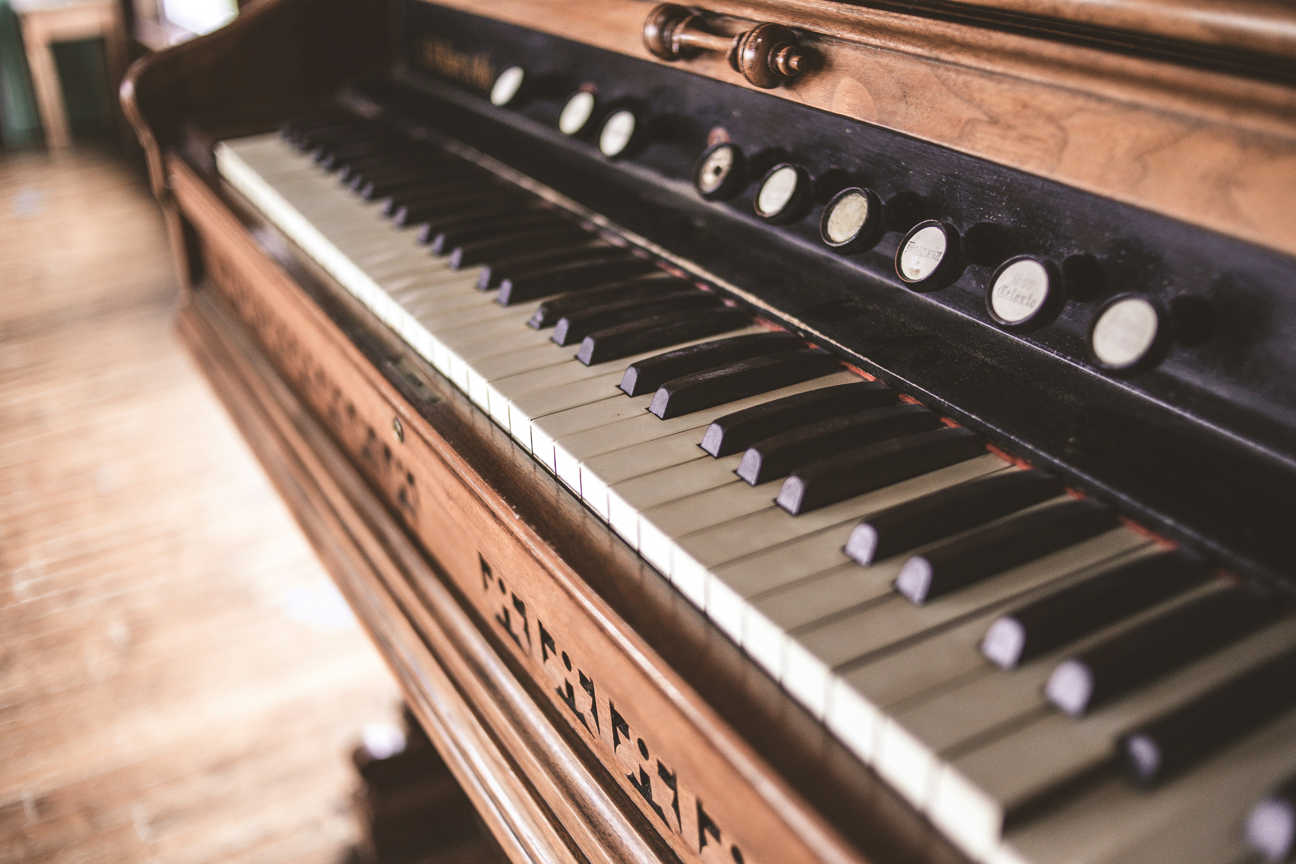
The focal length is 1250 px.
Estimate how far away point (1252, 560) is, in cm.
40.9
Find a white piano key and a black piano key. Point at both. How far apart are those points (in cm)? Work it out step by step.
White piano key: at (915, 621), depth ≈ 40.3 cm
Black piano key: at (1159, 646), depth ≈ 38.3 cm
Difference across the image ≈ 7.0 cm
Depth difference = 40.3 - 38.3 = 2.0 cm
Straight-line distance = √(difference across the image² + depth difference²) = √(7.0² + 2.0²) = 7.3 cm
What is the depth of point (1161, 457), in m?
0.441
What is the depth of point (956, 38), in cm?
47.5
